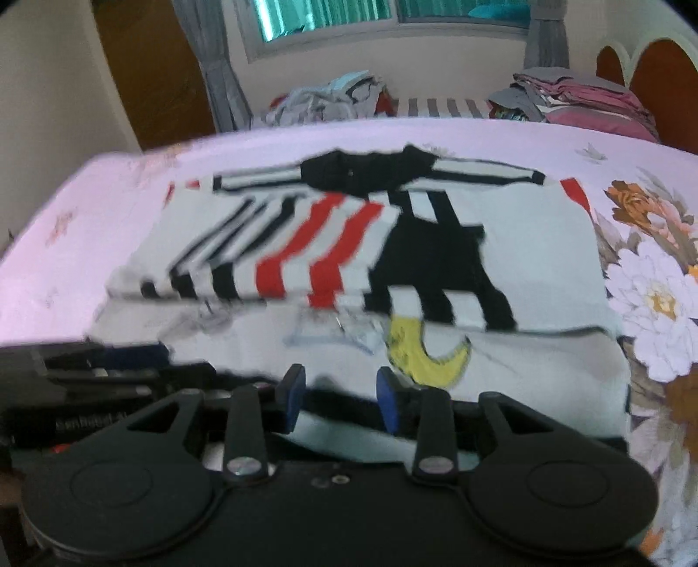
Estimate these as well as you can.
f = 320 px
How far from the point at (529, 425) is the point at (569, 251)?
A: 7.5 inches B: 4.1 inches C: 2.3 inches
A: 7.5 inches
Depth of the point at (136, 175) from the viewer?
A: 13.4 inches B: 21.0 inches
B: 21.0 inches
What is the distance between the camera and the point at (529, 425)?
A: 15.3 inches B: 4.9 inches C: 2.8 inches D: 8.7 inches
C: 2.8 inches
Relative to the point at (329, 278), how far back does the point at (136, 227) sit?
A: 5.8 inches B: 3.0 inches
A: 5.8 inches
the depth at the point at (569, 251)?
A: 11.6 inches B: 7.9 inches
B: 7.9 inches
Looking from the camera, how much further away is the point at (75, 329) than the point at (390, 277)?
1.4 inches.
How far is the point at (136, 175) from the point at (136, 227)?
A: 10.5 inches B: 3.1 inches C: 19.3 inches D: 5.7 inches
A: 10.5 inches
